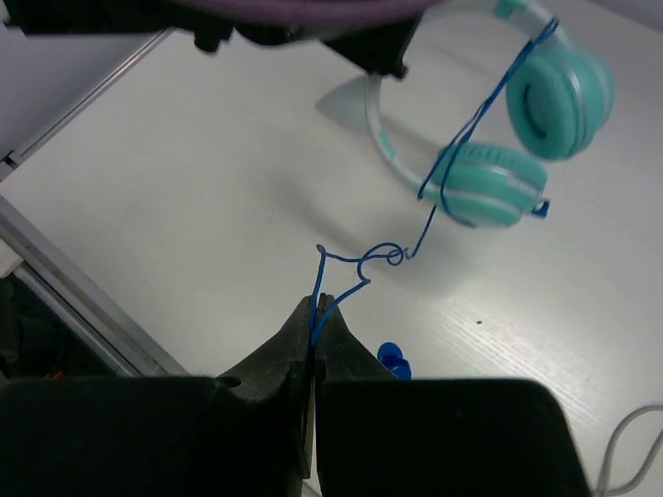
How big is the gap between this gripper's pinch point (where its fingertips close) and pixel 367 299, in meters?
0.286

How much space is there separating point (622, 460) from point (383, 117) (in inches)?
16.98

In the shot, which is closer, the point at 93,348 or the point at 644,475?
the point at 644,475

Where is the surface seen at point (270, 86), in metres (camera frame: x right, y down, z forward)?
(-0.082, -0.217, 0.537)

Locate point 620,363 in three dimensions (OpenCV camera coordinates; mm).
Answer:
(278, 109, 393)

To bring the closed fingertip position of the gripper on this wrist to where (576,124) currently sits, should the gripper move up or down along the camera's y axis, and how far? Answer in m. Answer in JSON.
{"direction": "up", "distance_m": 0.109}

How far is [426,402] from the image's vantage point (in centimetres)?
3.2

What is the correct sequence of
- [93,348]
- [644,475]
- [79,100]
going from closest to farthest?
[644,475] → [93,348] → [79,100]

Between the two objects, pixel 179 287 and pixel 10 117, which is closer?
pixel 179 287

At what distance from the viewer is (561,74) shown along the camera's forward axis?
284 mm

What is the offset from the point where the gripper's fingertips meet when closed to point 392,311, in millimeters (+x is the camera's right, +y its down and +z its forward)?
(66, 43, 276)

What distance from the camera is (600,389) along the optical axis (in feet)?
1.267

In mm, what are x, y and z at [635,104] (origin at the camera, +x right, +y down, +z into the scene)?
(369, -181, 495)

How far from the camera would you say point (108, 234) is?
47.6cm

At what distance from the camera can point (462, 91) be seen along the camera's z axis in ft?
1.692

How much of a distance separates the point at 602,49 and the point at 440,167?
15.59 inches

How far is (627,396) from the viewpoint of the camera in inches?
15.08

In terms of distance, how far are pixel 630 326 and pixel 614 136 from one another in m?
0.229

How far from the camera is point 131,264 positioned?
18.14 inches

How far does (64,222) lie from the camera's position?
48.5 cm

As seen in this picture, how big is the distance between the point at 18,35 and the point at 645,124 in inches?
30.05

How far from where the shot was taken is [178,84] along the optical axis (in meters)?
0.548

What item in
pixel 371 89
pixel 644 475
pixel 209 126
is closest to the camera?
pixel 371 89

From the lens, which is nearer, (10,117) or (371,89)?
(371,89)

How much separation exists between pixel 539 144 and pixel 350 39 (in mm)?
176

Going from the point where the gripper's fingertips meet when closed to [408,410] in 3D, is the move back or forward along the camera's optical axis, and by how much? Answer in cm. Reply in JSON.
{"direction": "back", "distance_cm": 11.7}

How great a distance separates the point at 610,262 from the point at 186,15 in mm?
458
